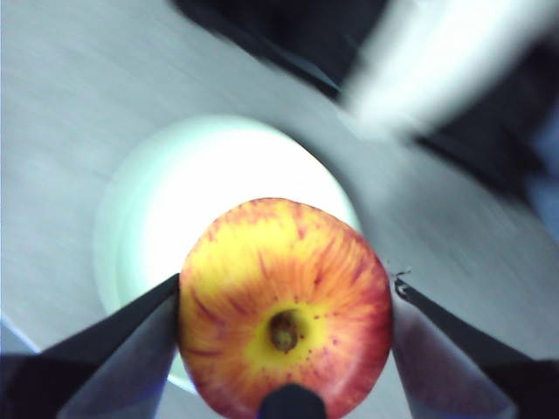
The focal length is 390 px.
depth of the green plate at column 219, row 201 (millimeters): 330
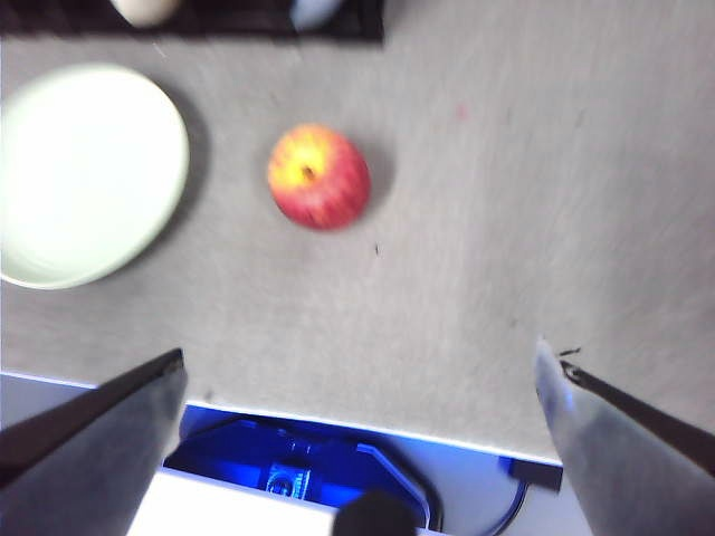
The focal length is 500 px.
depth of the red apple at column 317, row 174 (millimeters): 339
